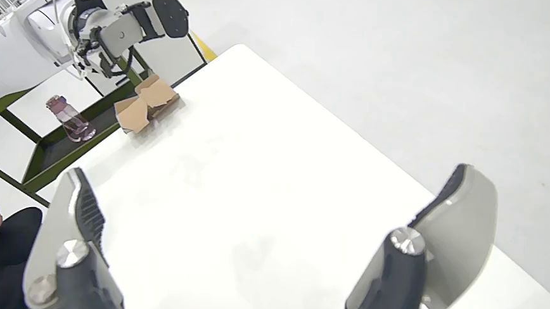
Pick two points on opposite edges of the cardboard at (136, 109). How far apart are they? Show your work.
Physical size ≈ 13.5 cm
Endpoints: (120, 123), (168, 85)
Apparent size = √((168 - 120)² + (123 - 85)²) = 61 px
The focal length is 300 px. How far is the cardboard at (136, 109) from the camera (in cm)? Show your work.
Depth = focal length · physical size / apparent size = 300 · 13.5 / 61 = 66.4 cm
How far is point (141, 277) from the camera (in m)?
0.43
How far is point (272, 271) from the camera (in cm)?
34.5
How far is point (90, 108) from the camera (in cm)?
123.6
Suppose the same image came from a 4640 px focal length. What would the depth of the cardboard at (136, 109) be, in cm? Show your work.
Depth = focal length · physical size / apparent size = 4640 · 13.5 / 61 = 1026.9 cm
